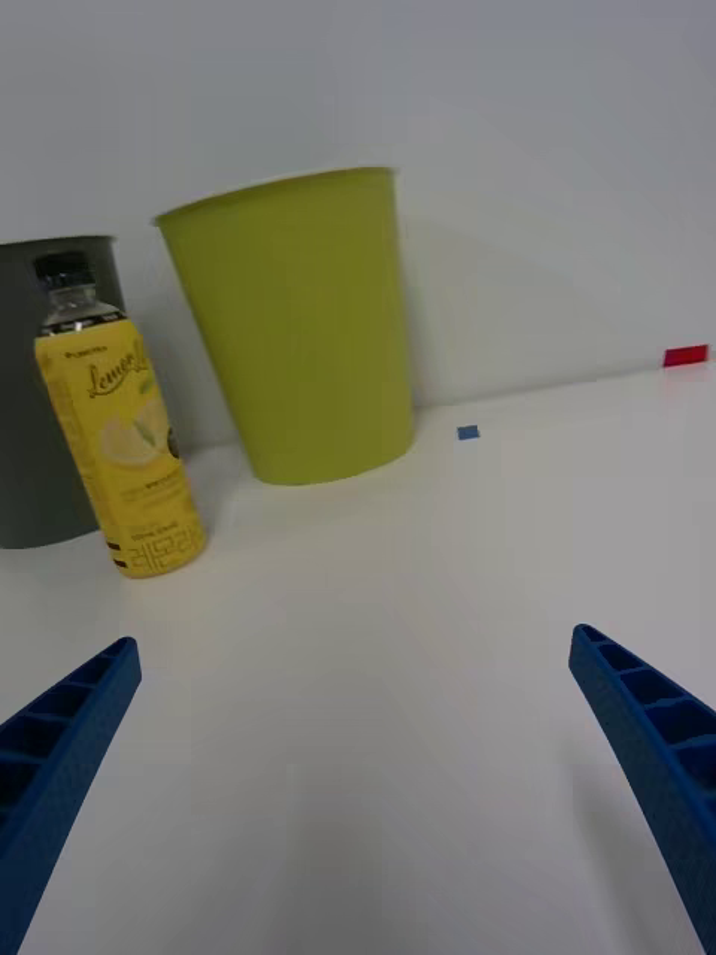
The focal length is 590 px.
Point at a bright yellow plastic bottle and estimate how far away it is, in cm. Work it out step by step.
Pixel: (123, 446)
Opposite edges: (69, 447), (166, 413)
Apparent size = √((166 − 69)² + (447 − 413)²) = 103 px
Physical size ≈ 6.2 cm
Distance from the camera = focal length × physical size ÷ apparent size = 590 × 6.2 ÷ 103 = 35.5 cm
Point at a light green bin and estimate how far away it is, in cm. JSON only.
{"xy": [305, 321], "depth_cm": 43.8}
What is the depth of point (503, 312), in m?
0.599
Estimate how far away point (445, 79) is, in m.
0.517
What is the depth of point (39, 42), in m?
0.518
